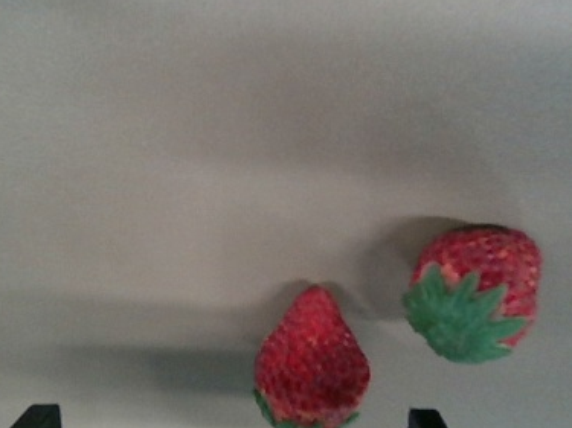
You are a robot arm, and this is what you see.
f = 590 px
<question>Do you have the rounder strawberry in sight? (yes/no)</question>
<answer>yes</answer>
